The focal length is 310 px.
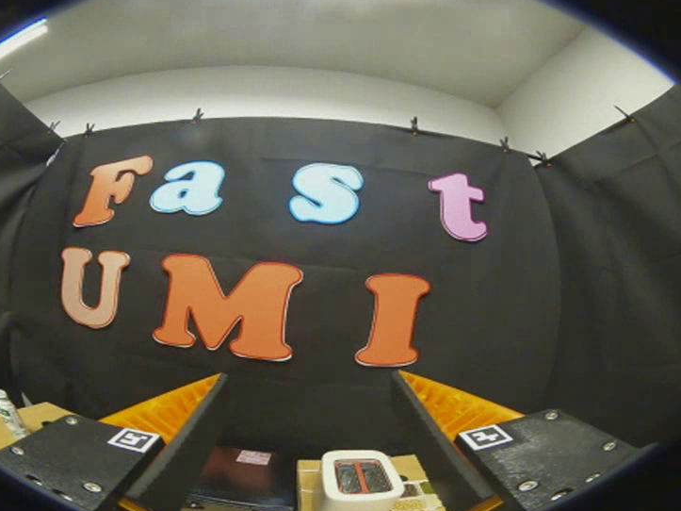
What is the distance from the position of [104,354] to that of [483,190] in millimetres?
1292

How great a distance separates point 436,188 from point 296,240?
447 millimetres

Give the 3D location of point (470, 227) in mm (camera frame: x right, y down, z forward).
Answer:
(383, -97, 851)

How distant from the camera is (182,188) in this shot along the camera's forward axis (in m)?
0.79

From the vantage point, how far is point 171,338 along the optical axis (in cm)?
68.6

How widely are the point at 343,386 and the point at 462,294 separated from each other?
421 mm

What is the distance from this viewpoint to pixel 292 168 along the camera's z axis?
83.2cm

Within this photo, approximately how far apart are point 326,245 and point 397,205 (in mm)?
242

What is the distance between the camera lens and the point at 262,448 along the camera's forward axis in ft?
2.11

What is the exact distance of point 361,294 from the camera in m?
0.77

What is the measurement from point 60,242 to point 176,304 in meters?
0.54

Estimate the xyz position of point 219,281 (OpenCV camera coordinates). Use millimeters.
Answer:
(-304, 73, 736)

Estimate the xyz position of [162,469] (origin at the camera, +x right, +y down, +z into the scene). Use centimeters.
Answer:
(-4.9, 6.9, 5.5)

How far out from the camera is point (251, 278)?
74.6 cm

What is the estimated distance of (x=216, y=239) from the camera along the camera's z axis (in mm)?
763

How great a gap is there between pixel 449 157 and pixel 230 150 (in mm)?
681

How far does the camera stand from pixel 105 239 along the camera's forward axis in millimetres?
732

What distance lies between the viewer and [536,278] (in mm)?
840
